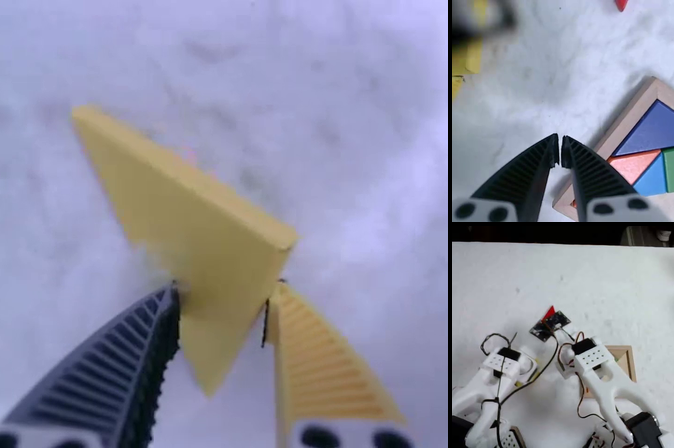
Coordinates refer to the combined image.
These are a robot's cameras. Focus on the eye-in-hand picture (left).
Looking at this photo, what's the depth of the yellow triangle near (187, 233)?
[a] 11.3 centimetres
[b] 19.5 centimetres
a
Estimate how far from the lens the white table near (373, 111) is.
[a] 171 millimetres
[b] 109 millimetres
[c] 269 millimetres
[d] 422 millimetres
b
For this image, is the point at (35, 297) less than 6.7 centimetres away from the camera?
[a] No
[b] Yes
a
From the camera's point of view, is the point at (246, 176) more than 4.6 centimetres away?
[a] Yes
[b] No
a
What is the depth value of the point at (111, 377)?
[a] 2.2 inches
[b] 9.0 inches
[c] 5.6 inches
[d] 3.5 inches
d
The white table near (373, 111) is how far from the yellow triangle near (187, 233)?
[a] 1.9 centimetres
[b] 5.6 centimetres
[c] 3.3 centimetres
b
